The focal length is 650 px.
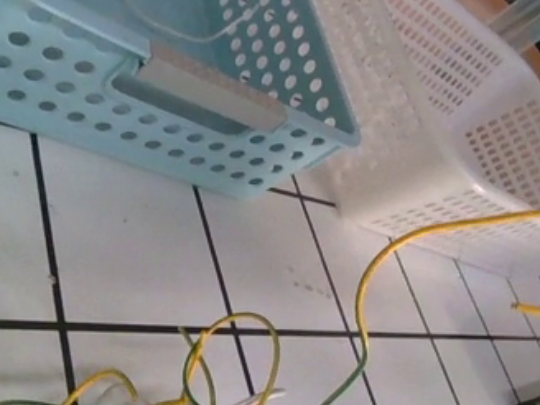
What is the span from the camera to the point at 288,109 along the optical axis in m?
0.31

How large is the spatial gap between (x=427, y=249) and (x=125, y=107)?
0.33 meters

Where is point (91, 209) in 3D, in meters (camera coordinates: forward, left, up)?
(0.303, 0.085, -0.004)

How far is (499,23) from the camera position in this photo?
0.84 m

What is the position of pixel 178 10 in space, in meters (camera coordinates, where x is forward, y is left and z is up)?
(0.452, 0.064, 0.133)

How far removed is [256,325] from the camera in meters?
0.35

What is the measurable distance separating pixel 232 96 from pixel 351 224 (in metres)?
0.22

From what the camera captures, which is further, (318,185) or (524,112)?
(524,112)

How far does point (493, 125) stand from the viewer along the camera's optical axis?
721mm

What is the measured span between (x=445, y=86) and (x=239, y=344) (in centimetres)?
46.3

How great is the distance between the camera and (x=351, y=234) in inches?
18.52

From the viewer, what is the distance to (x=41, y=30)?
244 millimetres

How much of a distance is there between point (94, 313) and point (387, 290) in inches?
9.82

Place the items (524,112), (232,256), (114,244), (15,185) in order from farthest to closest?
1. (524,112)
2. (232,256)
3. (114,244)
4. (15,185)

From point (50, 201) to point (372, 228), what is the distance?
25.8 centimetres

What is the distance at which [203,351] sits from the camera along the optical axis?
0.31m

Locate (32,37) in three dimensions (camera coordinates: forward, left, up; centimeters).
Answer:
(24.6, 9.2, 6.4)

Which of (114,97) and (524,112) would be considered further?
(524,112)

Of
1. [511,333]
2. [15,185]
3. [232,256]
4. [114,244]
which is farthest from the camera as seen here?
[511,333]

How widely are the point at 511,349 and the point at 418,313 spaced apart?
0.14m

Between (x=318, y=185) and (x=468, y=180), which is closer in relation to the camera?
(x=468, y=180)

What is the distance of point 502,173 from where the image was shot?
2.293 ft

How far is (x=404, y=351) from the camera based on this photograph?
17.33 inches
